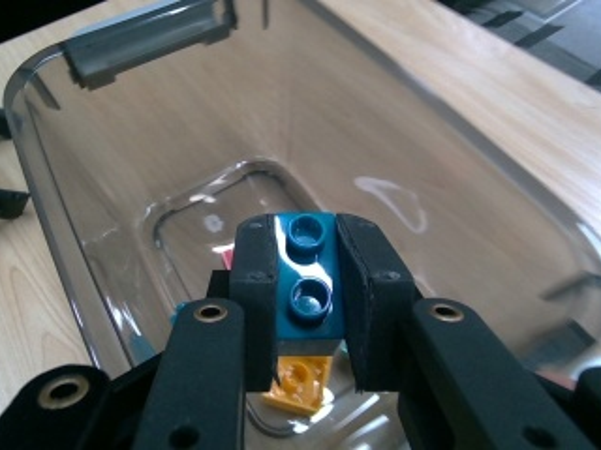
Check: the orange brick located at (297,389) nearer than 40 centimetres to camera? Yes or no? Yes.
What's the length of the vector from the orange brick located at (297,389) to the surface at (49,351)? 15.6 centimetres.
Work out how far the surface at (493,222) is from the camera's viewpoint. 18.2 centimetres.
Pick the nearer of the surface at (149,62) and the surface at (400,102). The surface at (400,102).
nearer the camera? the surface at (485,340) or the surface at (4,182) The surface at (485,340).
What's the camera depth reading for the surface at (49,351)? 24.2 centimetres.
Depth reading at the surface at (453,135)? 17.6 centimetres.
